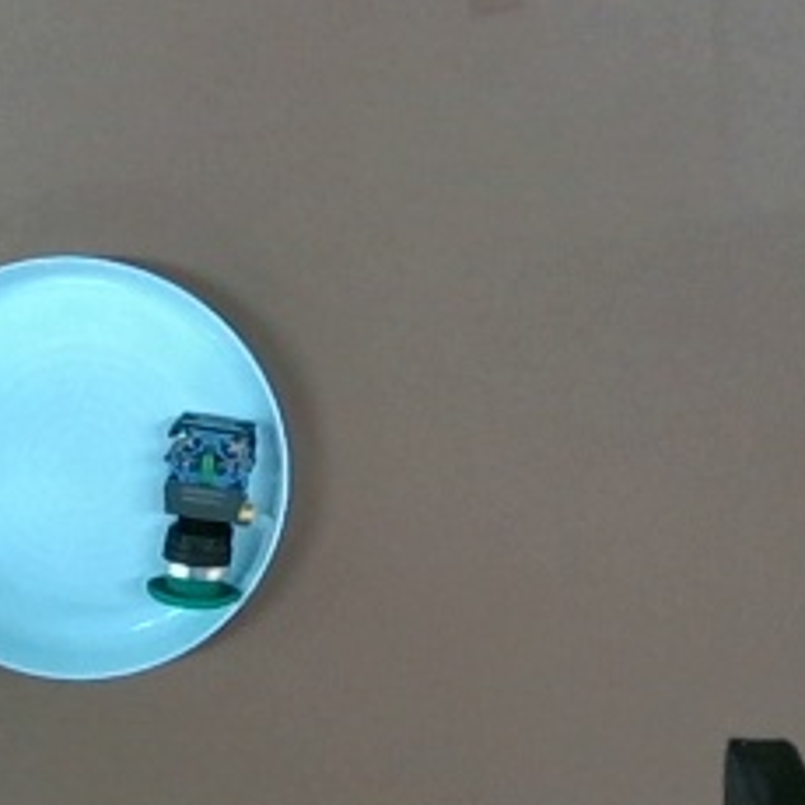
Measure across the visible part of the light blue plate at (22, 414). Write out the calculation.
Actual span ~ 18.2 cm
Edges: (73, 260), (73, 677)
Apparent span = 677 - 260 = 417 px
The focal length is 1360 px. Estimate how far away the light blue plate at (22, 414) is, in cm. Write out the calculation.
Distance from the camera = focal length * actual span / apparent span = 1360 * 18.2 / 417 = 59.4 cm
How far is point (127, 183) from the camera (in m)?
0.587
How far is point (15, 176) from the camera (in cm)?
58.8
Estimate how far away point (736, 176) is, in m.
0.582
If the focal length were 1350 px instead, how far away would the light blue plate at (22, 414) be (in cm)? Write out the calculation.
Distance from the camera = focal length * actual span / apparent span = 1350 * 18.2 / 417 = 58.9 cm
